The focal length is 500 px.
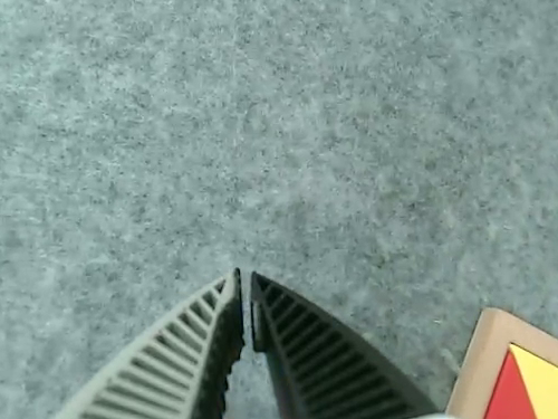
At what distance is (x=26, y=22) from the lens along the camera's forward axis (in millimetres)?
179

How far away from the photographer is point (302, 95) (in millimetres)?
198

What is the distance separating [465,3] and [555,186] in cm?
8.9

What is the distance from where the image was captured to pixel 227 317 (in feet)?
0.36

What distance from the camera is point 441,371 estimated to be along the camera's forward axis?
0.624 ft

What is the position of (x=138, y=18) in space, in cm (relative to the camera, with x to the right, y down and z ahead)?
(-5.1, -7.0, 18.9)

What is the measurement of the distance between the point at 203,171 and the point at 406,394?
12.0cm

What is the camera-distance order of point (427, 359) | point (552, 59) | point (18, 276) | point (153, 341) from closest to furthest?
1. point (153, 341)
2. point (18, 276)
3. point (427, 359)
4. point (552, 59)

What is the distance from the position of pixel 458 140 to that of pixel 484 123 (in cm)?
1.6

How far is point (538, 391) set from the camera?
0.19 meters

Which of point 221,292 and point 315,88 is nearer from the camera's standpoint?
point 221,292

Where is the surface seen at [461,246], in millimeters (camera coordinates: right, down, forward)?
(74, 15, 202)

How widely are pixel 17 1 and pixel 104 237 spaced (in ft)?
0.29

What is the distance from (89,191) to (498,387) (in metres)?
0.16

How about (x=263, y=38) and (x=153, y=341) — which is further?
(x=263, y=38)

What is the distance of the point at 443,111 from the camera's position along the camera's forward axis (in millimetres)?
211

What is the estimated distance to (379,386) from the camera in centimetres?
8.7

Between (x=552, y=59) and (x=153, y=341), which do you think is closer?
(x=153, y=341)

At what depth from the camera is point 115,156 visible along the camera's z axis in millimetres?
178

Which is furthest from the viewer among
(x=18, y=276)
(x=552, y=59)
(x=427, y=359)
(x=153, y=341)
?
(x=552, y=59)

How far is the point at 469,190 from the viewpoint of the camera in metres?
0.21

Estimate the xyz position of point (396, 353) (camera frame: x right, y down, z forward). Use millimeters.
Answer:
(44, 54, 188)

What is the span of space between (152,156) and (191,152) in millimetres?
14
